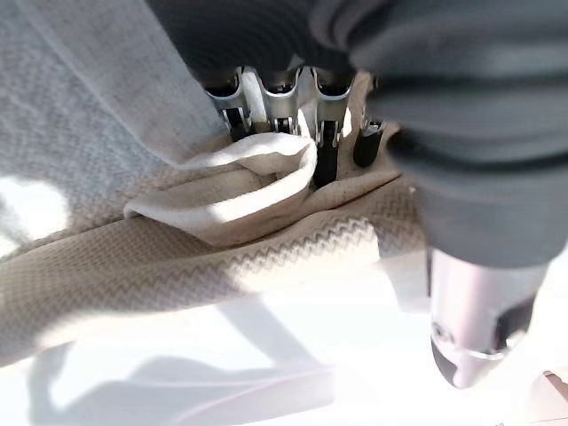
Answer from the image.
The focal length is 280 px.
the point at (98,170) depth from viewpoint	10.5 cm
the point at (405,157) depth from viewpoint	6.2 cm
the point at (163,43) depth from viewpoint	10.4 cm
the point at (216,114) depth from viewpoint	11.0 cm
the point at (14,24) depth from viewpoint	9.3 cm
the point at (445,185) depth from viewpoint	5.7 cm
